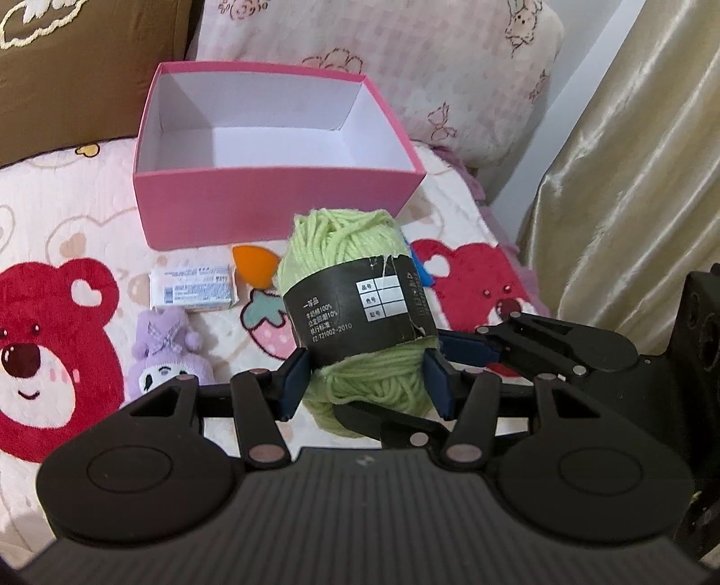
<question>i need the depth for the gold curtain seen at (x=639, y=158)
[cm]</question>
<answer>approximately 49.7 cm</answer>
<question>Could you figure out which of the purple plush seen at (x=167, y=356) and the white pack seen at (x=194, y=288) is farther away?</question>
<answer>the white pack</answer>
<question>Find the real distance, not the image one, between the empty pink box seen at (x=279, y=207) and the white pack seen at (x=194, y=288). [cm]</question>
<answer>approximately 11.1 cm</answer>
<question>Which is the far one, the light green yarn ball seen at (x=356, y=270) or the orange sponge seen at (x=254, y=266)?</question>
<answer>the orange sponge</answer>
<question>How much distance lies between the purple plush seen at (x=167, y=356) and the gold curtain seen at (x=639, y=158), point to point (cm)?</question>
<answer>approximately 84.9 cm</answer>
<question>How far apart are the spot at (x=549, y=39) and the orange sponge seen at (x=254, y=266) in real space, point to point (cm)?</question>
<answer>approximately 61.8 cm</answer>
